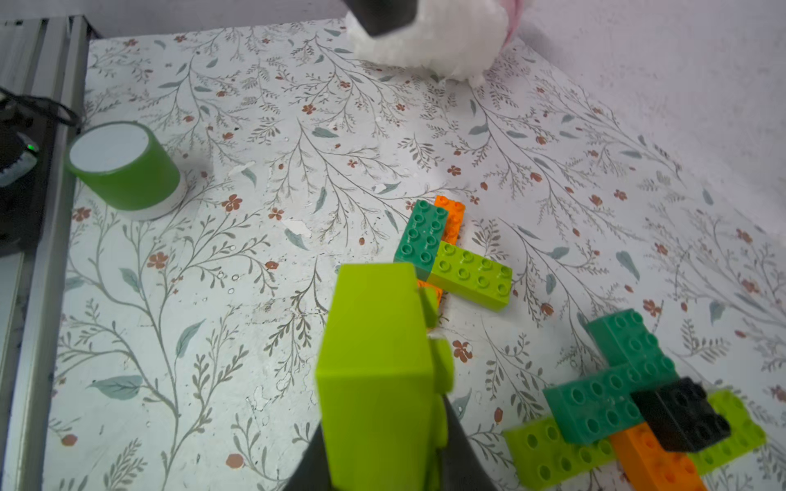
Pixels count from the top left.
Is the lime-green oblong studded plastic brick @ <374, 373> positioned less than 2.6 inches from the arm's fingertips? Yes.
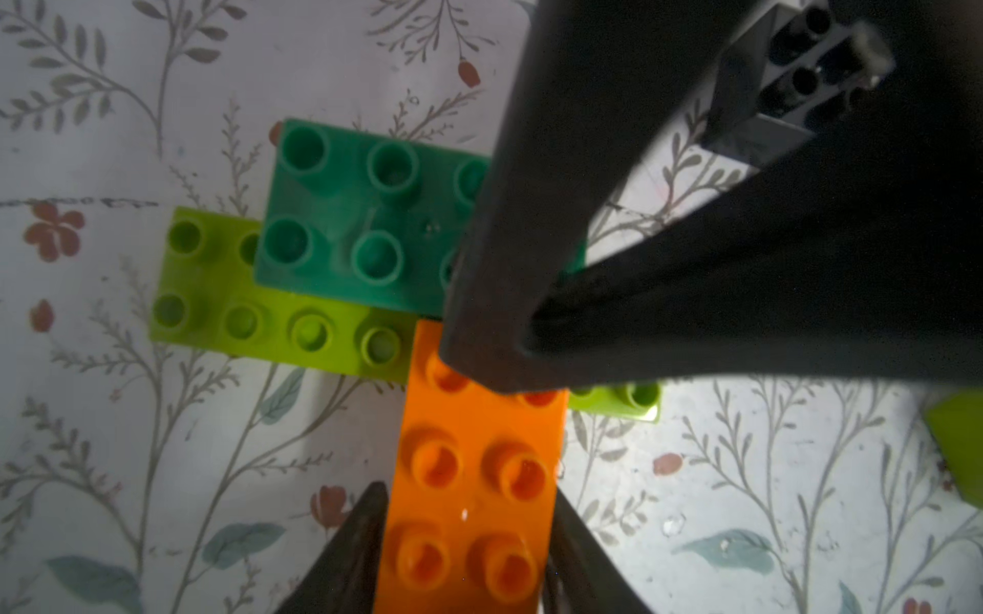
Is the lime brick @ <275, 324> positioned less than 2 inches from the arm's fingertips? No.
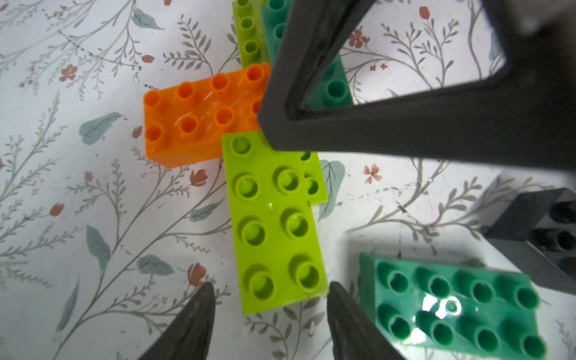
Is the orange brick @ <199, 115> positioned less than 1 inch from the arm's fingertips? No.
